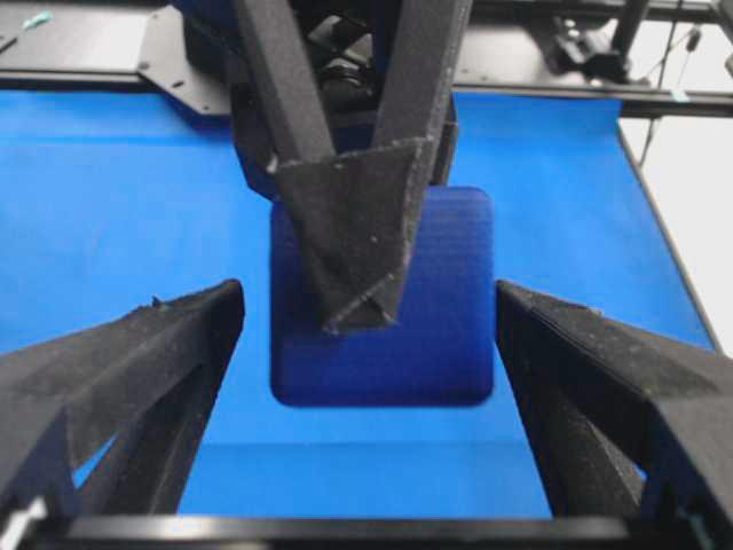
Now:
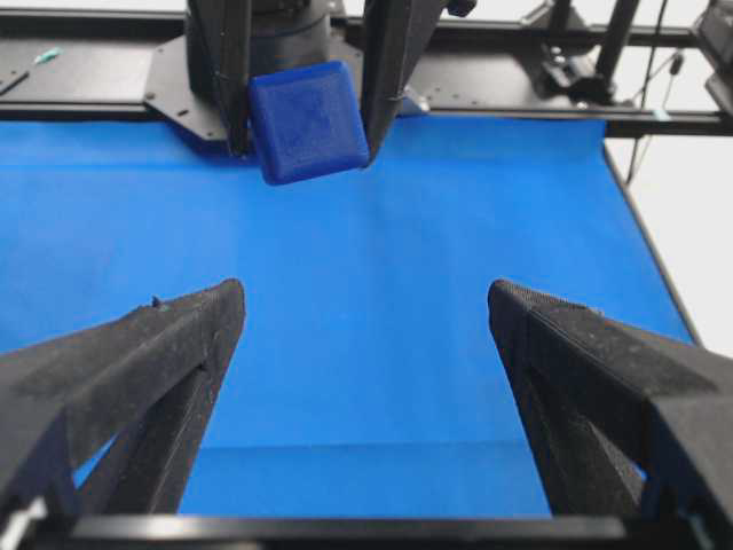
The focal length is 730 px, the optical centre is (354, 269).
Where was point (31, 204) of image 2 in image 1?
[17, 179]
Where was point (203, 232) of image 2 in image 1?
[197, 212]
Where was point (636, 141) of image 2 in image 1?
[651, 122]
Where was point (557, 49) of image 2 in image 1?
[571, 23]
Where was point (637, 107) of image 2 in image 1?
[653, 86]
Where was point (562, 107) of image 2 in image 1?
[576, 84]
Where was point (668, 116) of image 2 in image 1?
[686, 96]
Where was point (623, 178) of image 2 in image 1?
[637, 160]
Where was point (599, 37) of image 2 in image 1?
[617, 10]
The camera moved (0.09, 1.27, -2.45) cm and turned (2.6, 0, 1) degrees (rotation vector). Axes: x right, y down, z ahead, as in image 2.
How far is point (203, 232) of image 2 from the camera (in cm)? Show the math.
In image 1: (197, 212)
Lens distortion: small
With the camera's turn undone = (197, 212) rotated by (-2.6, 0, -1) degrees = (197, 248)
Parallax in y = 248 - 232 = 16 px
Pixels from centre = 248 - 269 = -21 px
Depth = (focal length × move down - pixels from centre × move ahead) / parallax = (730 × 1.27 - (-21) × (-2.45)) / 16 = (927.1 - 51.45) / 16 = 875.65 / 16 = 54.7 cm
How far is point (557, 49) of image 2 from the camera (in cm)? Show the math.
In image 1: (571, 23)
Lens distortion: small
With the camera's turn undone = (571, 23) rotated by (-2.6, 0, -1) degrees = (564, 56)
Parallax in x = 564 - 557 = 7 px, too small to triangulate
Depth by eye ≈ 77.4 cm
